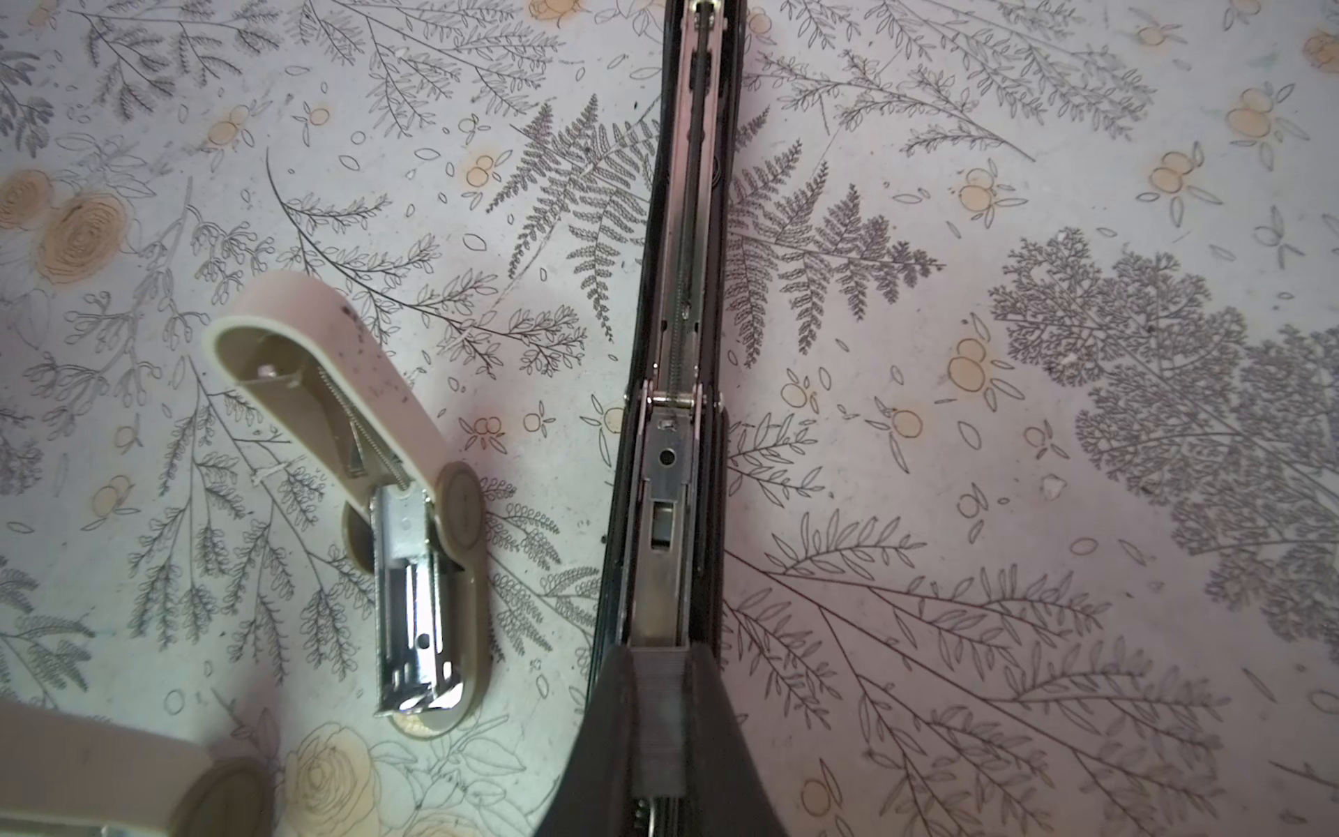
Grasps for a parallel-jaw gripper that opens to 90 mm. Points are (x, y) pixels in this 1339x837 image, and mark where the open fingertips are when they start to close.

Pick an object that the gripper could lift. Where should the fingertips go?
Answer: [[339, 551], [418, 288]]

